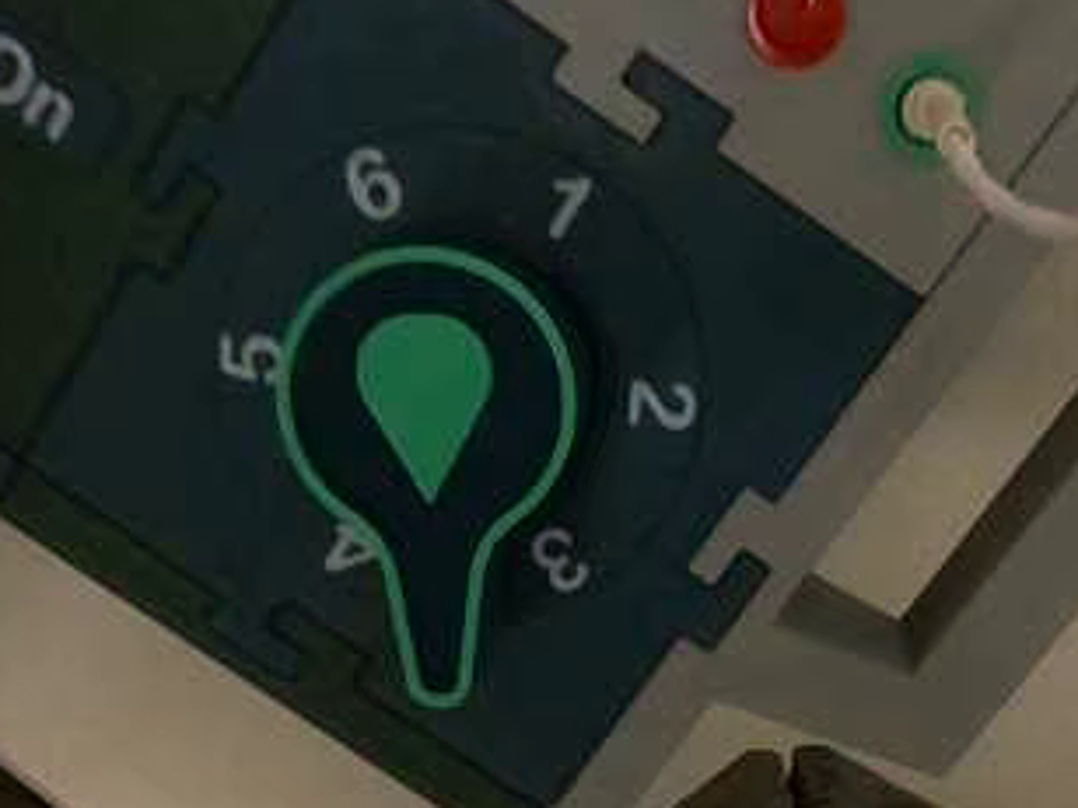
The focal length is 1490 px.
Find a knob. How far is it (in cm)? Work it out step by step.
Location: (428, 404)
Opposite edges: (338, 517), (580, 392)
Span in pixels = √((580 - 338)² + (517 - 392)²) = 272 px
True span ≈ 3.8 cm
Distance = focal length × true span / span in pixels = 1490 × 3.8 / 272 = 20.8 cm
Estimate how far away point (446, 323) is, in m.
0.200
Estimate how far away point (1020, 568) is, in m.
0.223
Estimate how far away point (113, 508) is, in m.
0.231
